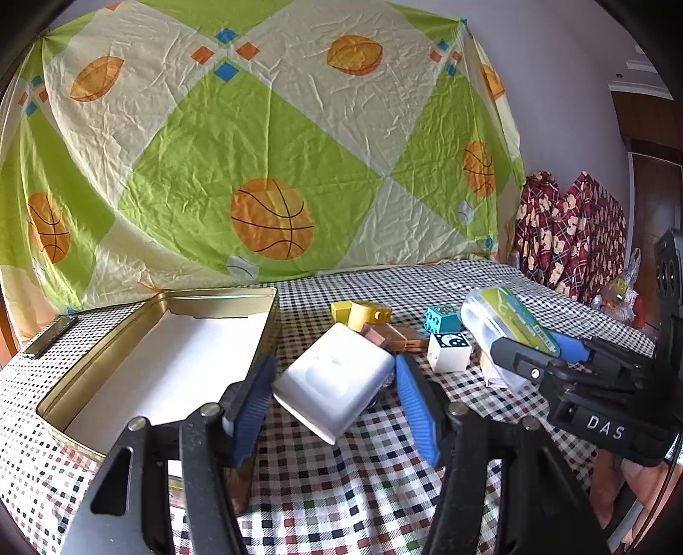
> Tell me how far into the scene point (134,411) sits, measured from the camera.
17.0 cm
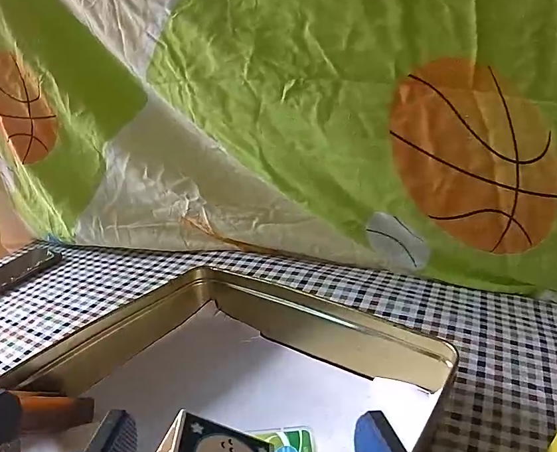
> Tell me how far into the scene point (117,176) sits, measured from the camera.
43.3 cm
